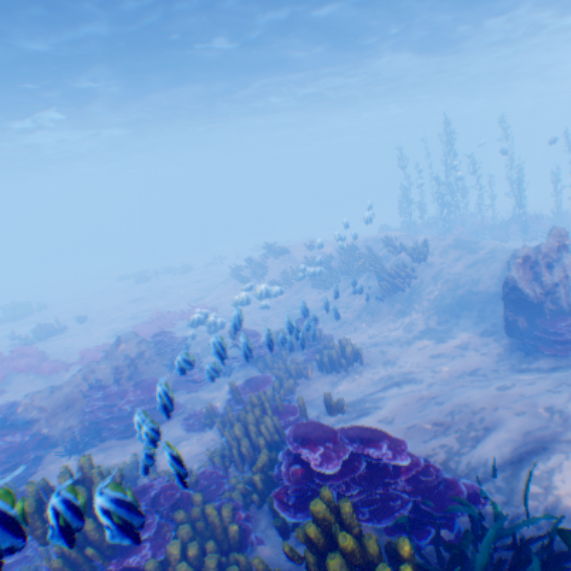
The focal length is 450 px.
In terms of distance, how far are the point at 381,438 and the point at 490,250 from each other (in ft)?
44.0

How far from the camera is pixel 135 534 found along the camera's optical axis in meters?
4.03

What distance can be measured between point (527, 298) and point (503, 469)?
6886 millimetres

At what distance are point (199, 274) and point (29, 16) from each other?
22379 mm

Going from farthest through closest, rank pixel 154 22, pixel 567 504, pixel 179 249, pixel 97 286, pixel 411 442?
pixel 179 249 > pixel 97 286 > pixel 154 22 > pixel 411 442 > pixel 567 504

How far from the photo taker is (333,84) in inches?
1403

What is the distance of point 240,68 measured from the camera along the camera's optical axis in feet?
91.2

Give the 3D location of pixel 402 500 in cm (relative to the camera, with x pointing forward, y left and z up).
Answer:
(520, -140, -254)

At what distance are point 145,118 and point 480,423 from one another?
123 feet

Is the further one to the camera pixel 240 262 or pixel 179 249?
pixel 179 249

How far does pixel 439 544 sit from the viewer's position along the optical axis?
4.65 metres

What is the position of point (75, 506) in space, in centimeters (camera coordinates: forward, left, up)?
(354, 148, -160)

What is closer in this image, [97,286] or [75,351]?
[75,351]

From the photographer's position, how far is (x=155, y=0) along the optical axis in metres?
17.6

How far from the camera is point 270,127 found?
2072 inches

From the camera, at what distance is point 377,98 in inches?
1773

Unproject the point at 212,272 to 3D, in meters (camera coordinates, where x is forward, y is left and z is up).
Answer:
(38.70, 5.68, 1.10)

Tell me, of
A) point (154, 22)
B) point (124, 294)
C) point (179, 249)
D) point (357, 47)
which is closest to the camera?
point (154, 22)

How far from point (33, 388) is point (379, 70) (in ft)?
97.9

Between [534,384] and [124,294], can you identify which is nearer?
[534,384]

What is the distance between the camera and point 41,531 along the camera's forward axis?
19.1ft

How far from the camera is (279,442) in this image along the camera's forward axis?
8.33 metres

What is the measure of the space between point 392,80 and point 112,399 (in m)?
35.0
